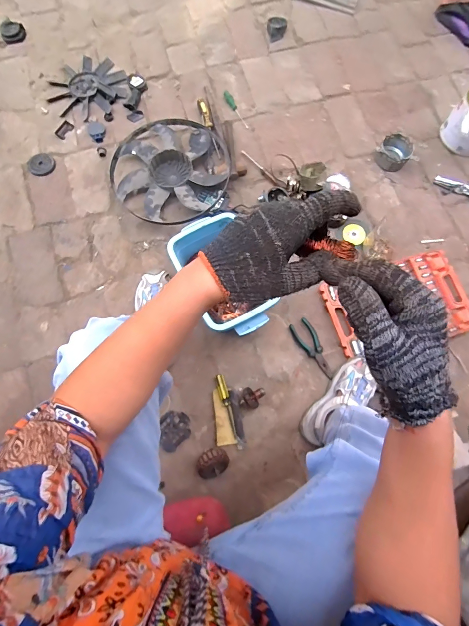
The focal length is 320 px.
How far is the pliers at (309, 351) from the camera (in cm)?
86.8
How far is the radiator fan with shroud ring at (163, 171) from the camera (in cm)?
97.0
